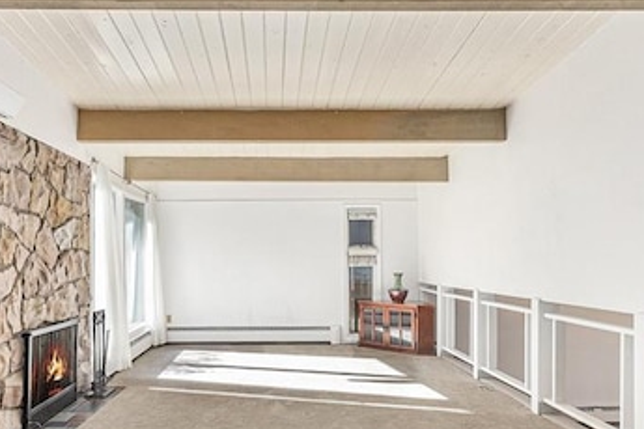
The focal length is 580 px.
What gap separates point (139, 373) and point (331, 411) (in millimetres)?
2475

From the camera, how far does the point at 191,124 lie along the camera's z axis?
482 centimetres

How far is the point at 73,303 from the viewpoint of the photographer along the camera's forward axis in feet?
15.3

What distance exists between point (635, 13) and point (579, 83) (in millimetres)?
627

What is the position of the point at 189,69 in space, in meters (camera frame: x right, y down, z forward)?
(-0.89, -0.95, 3.88)

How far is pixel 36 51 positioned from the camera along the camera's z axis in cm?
355

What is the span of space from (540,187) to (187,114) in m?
2.83

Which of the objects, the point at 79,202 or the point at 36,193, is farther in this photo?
the point at 79,202

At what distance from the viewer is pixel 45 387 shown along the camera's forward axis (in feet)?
13.1

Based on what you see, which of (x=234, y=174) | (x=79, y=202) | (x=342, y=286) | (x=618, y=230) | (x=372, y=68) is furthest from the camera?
(x=342, y=286)

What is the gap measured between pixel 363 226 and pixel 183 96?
4836mm

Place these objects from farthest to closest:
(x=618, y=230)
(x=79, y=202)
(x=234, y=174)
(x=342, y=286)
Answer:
(x=342, y=286) > (x=234, y=174) > (x=79, y=202) > (x=618, y=230)

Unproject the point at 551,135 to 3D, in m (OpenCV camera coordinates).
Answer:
(1.58, -0.53, 4.16)

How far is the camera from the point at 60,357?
4302 millimetres

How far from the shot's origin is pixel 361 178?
22.6 feet

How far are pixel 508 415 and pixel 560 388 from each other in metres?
0.43

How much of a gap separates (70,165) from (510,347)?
5216 mm

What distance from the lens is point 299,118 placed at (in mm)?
4876

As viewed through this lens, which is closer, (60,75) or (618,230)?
(618,230)

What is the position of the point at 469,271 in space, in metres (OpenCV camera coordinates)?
(1.52, 0.61, 6.08)

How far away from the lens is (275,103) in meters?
4.68

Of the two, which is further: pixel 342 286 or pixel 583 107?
pixel 342 286

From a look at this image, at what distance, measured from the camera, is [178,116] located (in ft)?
15.8
